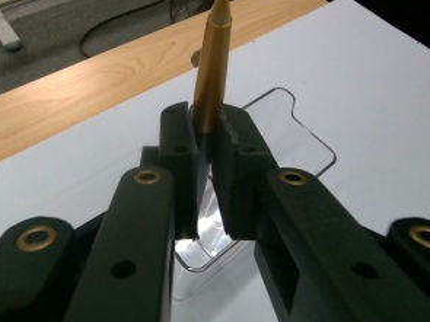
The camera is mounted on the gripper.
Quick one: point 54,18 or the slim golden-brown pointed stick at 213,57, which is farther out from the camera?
Point 54,18 is further.
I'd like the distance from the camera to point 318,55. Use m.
The depth is 0.405m.
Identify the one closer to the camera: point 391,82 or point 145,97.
Point 145,97 is the nearer one.
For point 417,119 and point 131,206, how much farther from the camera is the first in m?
Around 0.303m deeper.
